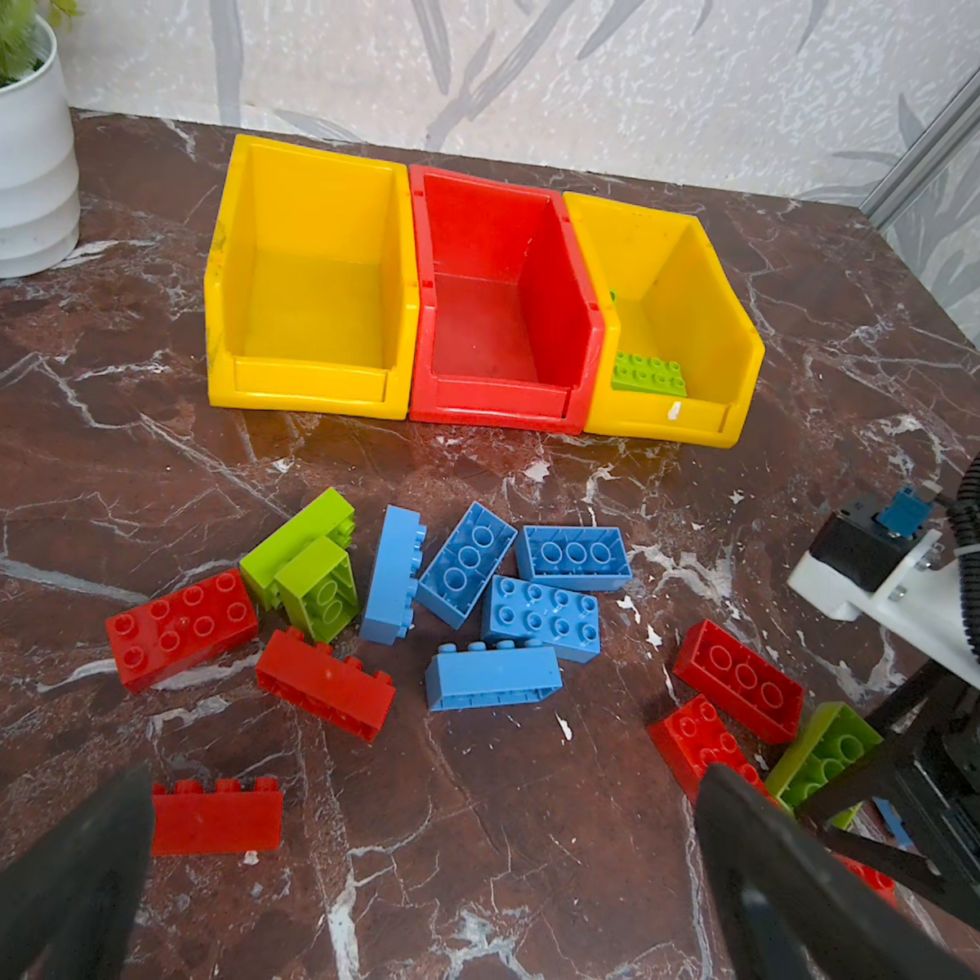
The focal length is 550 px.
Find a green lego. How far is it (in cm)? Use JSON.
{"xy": [323, 518], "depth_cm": 29.8}
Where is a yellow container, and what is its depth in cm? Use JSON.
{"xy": [313, 270], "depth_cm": 43.6}
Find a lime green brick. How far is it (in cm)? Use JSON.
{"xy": [835, 740], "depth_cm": 29.6}
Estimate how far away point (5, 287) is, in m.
0.371
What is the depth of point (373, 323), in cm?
42.1
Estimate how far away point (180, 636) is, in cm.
26.7
